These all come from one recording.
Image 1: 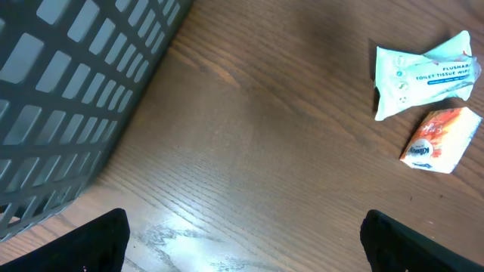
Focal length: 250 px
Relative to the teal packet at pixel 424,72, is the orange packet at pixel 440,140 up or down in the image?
down
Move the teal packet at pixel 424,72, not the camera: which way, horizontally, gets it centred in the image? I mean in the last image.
left
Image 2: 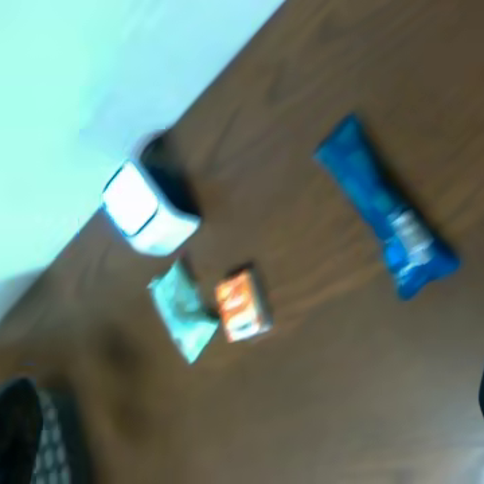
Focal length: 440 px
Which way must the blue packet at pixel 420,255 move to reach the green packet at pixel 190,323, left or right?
left
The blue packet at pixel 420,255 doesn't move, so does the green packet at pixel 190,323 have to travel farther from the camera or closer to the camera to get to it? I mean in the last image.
closer
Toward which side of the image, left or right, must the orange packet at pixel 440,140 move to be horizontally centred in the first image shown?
left
